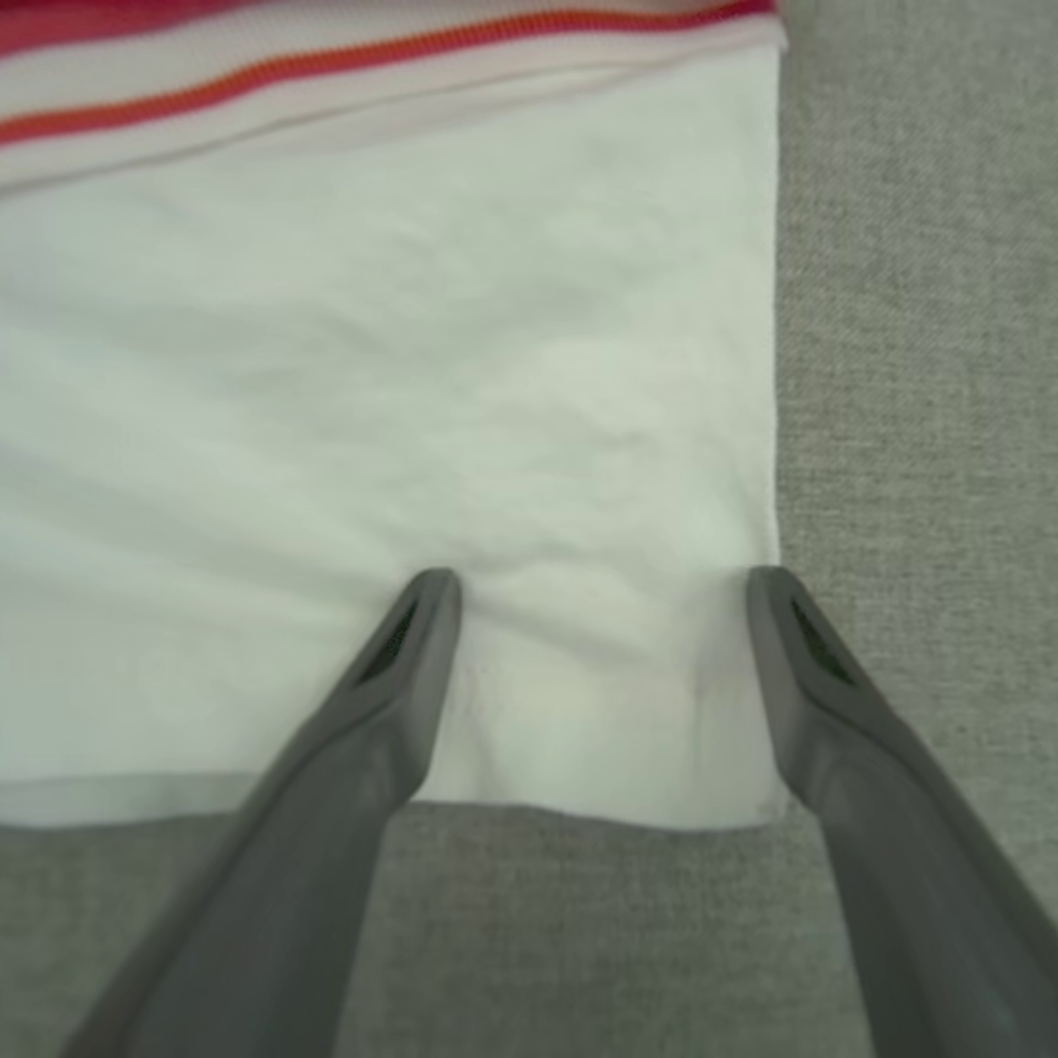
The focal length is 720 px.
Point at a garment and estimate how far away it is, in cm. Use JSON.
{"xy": [75, 443], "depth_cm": 8.8}
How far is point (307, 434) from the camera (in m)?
0.094
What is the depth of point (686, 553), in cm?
9.9
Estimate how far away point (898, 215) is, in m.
0.113
